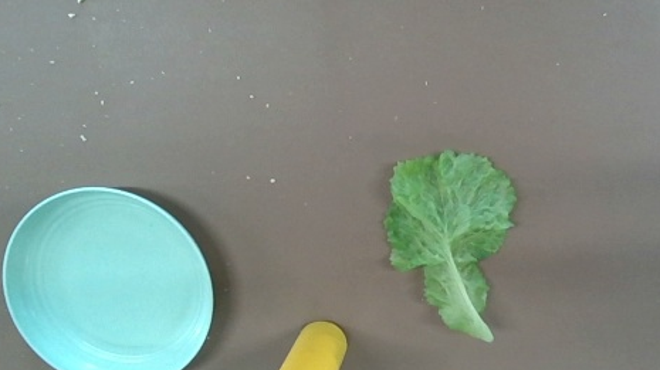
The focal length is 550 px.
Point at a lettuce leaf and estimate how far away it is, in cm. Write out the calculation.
Position in the image: (446, 227)
Endpoints: (433, 305), (460, 153)
Apparent size = sqrt((460 - 433)**2 + (305 - 153)**2) = 154 px
Actual size ~ 13.9 cm
Distance from the camera = focal length * actual size / apparent size = 550 * 13.9 / 154 = 49.6 cm
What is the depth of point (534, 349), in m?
0.519
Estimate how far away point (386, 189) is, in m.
0.496
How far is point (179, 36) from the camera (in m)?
0.476
